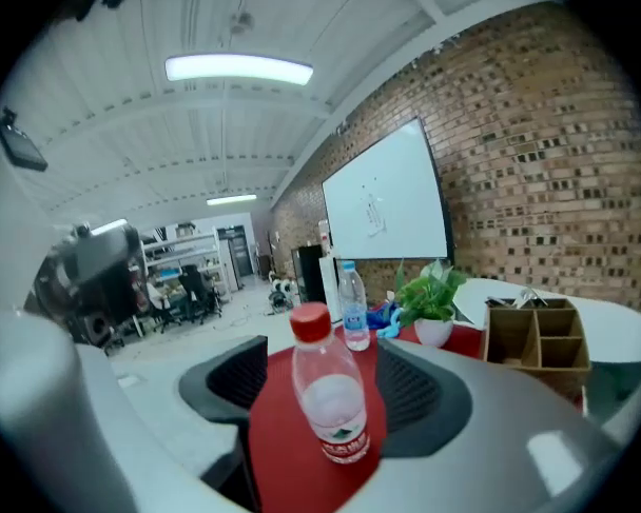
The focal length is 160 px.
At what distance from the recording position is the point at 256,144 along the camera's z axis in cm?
242.3

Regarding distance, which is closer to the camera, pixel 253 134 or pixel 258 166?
pixel 253 134

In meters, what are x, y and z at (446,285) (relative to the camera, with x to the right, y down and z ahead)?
(0.282, 0.065, 0.300)

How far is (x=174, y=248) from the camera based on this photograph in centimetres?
415.9

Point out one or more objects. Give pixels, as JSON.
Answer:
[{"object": "bottle", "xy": [334, 397]}]

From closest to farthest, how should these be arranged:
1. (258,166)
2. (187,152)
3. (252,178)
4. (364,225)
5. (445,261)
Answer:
(445,261), (364,225), (187,152), (258,166), (252,178)

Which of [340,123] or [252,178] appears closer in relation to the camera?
[340,123]

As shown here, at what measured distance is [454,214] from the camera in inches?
37.17

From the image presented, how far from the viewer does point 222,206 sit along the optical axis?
3.96 metres

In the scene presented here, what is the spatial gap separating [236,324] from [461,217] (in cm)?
312.9

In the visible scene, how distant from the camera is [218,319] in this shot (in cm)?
257.4

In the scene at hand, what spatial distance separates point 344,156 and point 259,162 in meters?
1.98

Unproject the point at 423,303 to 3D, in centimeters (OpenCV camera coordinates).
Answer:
(23.4, 10.7, 31.8)

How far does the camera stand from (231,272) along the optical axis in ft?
15.70

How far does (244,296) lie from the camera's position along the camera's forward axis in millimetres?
3910

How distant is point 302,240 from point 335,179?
185.6cm

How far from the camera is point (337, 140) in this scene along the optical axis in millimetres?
1833

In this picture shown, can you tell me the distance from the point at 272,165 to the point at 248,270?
366.9cm
